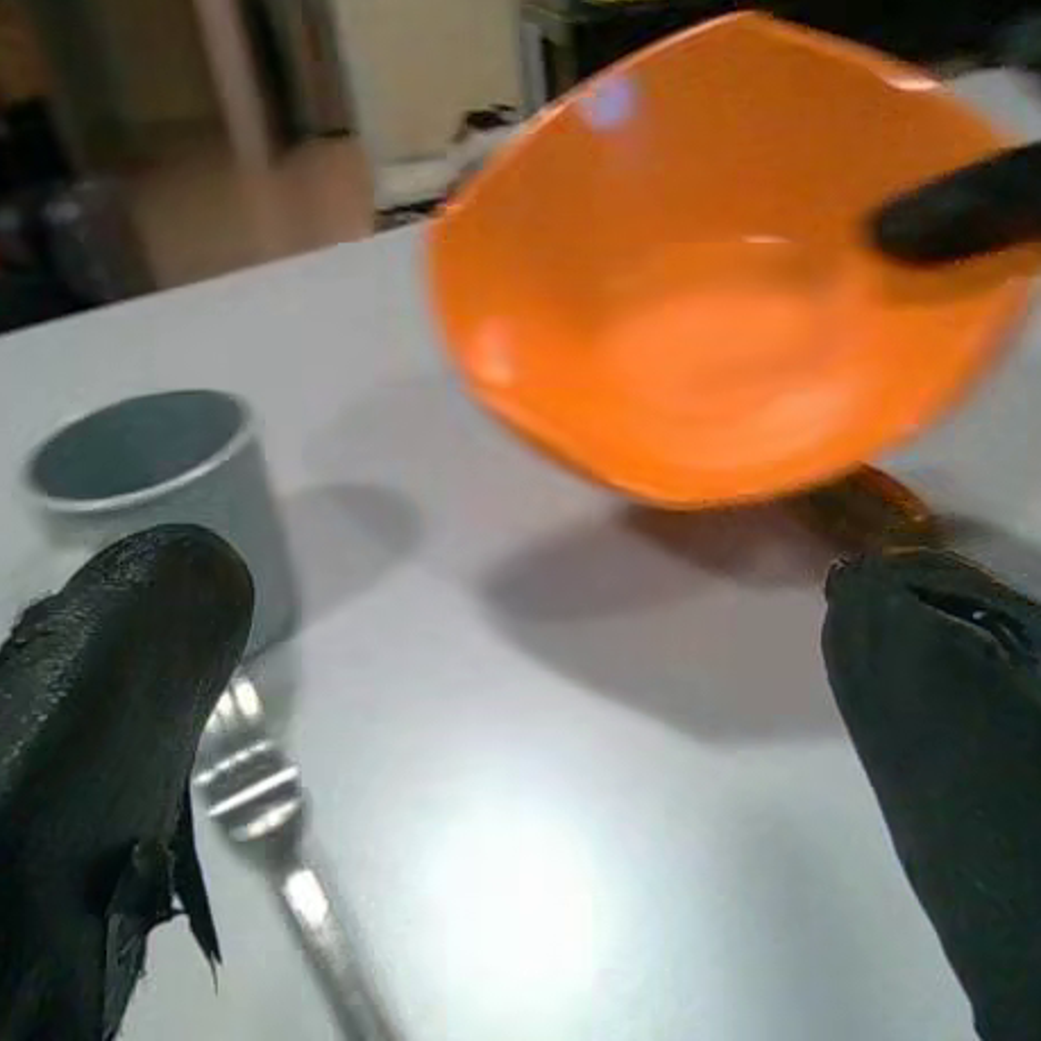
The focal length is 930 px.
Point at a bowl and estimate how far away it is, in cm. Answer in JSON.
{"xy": [731, 293], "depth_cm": 35.0}
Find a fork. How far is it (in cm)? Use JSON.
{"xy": [277, 872], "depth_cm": 25.5}
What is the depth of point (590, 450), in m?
0.307
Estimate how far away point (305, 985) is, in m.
0.228
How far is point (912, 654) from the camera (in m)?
0.082
